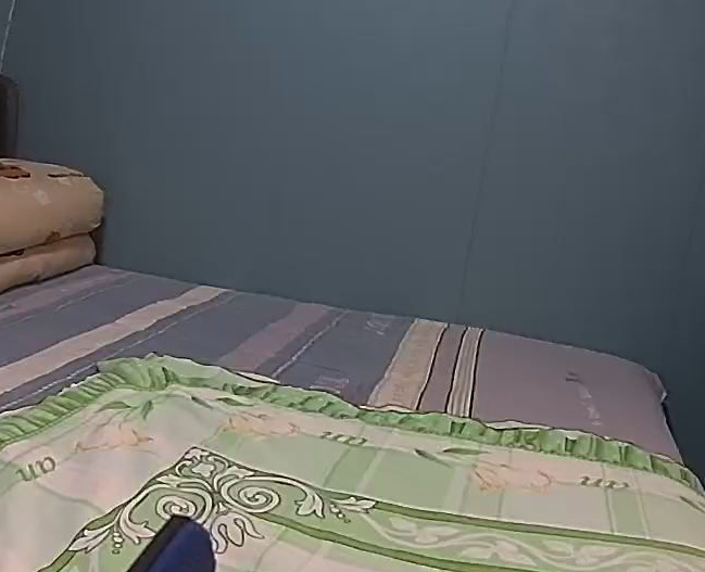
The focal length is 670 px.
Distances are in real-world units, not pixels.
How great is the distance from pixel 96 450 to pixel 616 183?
1457mm

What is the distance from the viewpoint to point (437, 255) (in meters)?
1.860

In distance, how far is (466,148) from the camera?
1802 millimetres

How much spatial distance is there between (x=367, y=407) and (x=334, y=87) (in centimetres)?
109.6

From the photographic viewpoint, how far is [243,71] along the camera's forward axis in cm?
196.6

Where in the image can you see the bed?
(534,381)

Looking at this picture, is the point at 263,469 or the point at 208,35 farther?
the point at 208,35

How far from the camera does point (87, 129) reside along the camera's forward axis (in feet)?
7.078

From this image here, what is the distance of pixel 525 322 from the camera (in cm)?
180.9

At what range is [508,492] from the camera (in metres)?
0.752

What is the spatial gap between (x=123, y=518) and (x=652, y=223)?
1526mm

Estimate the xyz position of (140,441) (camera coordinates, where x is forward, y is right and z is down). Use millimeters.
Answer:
(827, -282, 195)

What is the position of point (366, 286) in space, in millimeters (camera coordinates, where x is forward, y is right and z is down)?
(1931, 40, 0)

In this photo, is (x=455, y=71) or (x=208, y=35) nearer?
(x=455, y=71)

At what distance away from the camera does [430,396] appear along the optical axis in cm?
121.4

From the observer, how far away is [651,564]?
0.587m

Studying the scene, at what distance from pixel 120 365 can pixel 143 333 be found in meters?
0.402

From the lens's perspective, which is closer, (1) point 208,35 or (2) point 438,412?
(2) point 438,412
